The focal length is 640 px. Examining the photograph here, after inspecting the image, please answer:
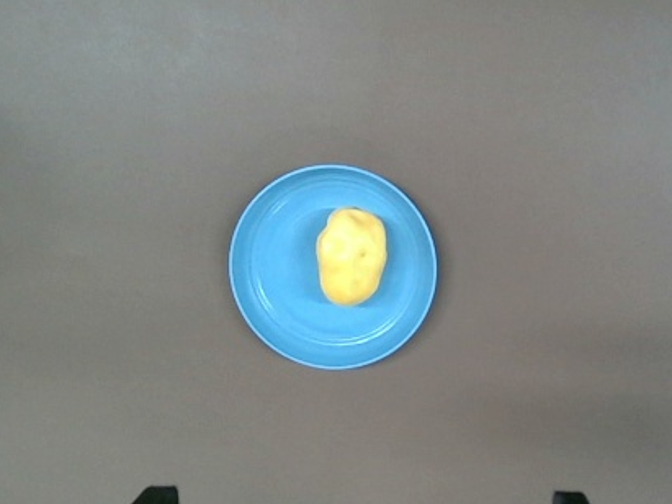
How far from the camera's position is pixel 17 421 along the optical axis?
2.312ft

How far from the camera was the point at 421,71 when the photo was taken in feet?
1.943

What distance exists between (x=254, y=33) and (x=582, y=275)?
1.282ft

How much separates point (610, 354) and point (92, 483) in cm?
56.8

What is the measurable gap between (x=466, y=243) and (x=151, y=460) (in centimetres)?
40.7

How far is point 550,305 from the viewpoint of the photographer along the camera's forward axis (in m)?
0.614

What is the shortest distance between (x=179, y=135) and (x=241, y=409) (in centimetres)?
28.4

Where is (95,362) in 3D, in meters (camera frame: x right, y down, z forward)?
(-0.246, 0.115, 0.682)

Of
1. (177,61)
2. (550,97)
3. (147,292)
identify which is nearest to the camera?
(550,97)

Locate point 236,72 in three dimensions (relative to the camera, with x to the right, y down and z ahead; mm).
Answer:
(-92, -168, 614)

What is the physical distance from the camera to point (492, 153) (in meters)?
0.596

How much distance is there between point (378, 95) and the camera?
60.1 centimetres

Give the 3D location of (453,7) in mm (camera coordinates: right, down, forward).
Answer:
(109, -225, 579)

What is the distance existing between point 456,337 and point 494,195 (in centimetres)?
14.8

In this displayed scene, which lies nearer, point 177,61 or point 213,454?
point 177,61

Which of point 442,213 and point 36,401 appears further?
point 36,401

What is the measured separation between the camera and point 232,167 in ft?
2.066

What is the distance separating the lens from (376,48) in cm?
59.4

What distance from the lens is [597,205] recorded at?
1.941 feet

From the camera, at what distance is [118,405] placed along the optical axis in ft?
2.257

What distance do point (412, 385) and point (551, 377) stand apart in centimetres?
14.3

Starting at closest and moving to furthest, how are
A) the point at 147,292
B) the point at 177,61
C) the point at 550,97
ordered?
the point at 550,97, the point at 177,61, the point at 147,292

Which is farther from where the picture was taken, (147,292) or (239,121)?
(147,292)
